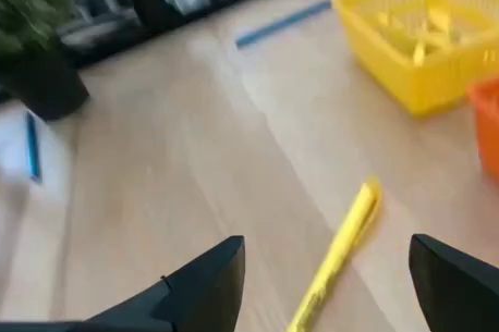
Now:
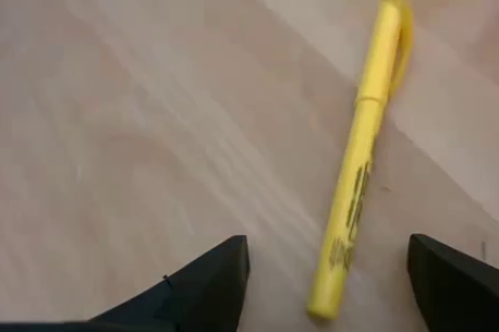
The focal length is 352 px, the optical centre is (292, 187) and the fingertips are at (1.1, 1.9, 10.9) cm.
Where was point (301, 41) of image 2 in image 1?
[313, 207]
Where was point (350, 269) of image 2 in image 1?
out of view
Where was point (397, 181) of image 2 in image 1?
[343, 307]
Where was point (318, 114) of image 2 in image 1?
[308, 255]
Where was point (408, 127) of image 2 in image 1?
[361, 270]
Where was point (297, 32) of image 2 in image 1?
[313, 200]
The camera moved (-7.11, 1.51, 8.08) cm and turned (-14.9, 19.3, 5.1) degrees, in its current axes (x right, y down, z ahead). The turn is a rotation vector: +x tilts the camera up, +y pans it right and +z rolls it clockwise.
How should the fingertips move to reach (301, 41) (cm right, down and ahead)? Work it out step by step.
Match in image 1: (313, 207)
Lens distortion: small
Without the rotation = (313, 207) rotated by (14.9, -19.3, -5.1) degrees = (188, 116)
Disparity in x = 188 - 301 = -113 px
Pixels from centre = 188 - 292 = -104 px
Depth = (focal length × move right - pixels from centre × move ahead) / disparity = (352 × (-7.11) - (-104) × 8.08) / (-113) = (-2502.72 - (-840.32)) / (-113) = -1662.4 / (-113) = 14.7 cm
Right of the camera = (x - centre x) × depth / focal length = (301 - 292) × 14.7 / 352 = 0.4 cm
Down from the camera = (y - centre y) × depth / focal length = (41 - 187) × 14.7 / 352 = -6.1 cm
From the fingertips = (right, down, depth) - fingertips = (0.4, -6.1, 14.7) - (1.1, 1.9, 10.9) = (-0.7, -8.0, 3.8) cm
Would closing now pinch that exact spot? no
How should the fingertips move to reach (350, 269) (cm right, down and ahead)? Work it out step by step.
Match in image 1: out of view, so can't triangulate
Depth by eye ≈ 10.6 cm
Right of the camera = (x - centre x) × depth / focal length = (350 - 292) × 10.6 / 352 = 1.7 cm
Down from the camera = (y - centre y) × depth / focal length = (269 - 187) × 10.6 / 352 = 2.5 cm
From the fingertips = (right, down, depth) - fingertips = (1.7, 2.5, 10.6) - (1.1, 1.9, 10.9) = (0.6, 0.6, -0.3) cm
Would closing now pinch that exact spot? yes
